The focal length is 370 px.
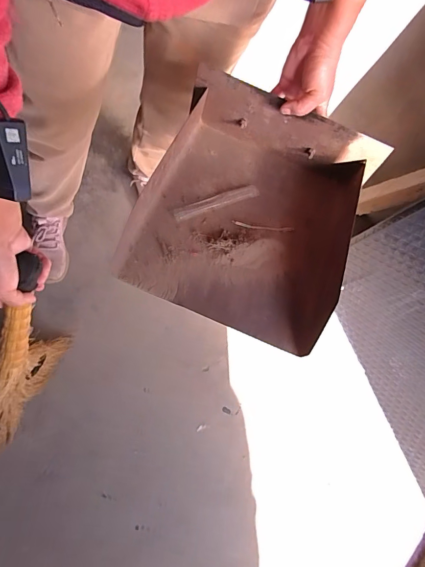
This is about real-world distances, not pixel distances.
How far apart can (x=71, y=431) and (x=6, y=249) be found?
2.324 ft

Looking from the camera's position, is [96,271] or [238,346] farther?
[238,346]

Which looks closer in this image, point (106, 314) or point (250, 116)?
point (250, 116)

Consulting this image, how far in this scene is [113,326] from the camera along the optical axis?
1.082 metres

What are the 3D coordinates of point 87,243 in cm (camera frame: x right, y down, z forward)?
(-37.3, -12.0, 111.3)

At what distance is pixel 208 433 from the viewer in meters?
1.056

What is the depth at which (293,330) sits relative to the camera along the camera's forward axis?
0.459m

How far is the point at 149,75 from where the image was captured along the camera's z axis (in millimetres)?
665

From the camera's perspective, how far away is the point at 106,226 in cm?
114.4

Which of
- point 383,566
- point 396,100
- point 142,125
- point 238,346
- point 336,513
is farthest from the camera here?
point 238,346

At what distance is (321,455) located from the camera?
1.352 meters

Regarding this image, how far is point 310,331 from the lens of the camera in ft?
1.463

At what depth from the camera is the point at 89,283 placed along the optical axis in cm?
109.1

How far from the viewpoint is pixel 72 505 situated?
0.945 metres

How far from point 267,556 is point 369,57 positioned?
1.503 metres

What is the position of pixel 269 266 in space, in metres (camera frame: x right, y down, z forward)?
(0.076, -0.023, 0.499)

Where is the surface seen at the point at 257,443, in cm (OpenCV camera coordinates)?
(17.0, 60.6, 141.7)

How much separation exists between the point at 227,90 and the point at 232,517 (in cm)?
103.4

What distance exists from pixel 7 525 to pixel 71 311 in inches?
21.06

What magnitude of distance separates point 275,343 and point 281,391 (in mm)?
1089

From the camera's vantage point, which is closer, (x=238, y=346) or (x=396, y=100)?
(x=396, y=100)

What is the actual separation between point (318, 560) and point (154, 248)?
126.1 cm

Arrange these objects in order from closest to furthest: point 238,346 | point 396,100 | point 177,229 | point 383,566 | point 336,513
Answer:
point 177,229, point 396,100, point 383,566, point 336,513, point 238,346
